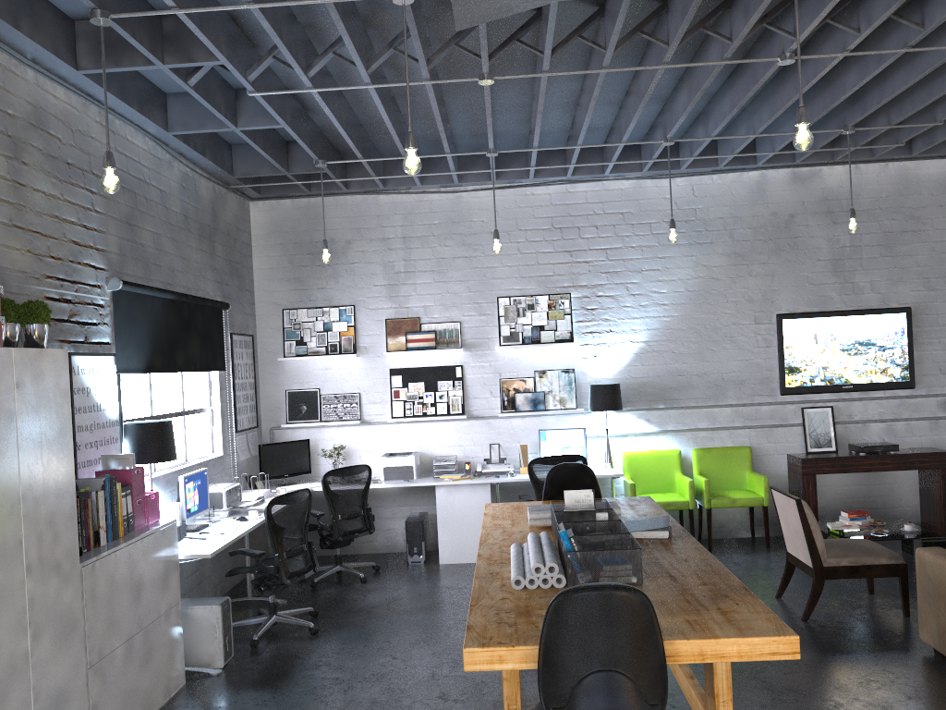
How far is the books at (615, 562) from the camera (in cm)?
353.1
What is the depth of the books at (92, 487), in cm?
441.4
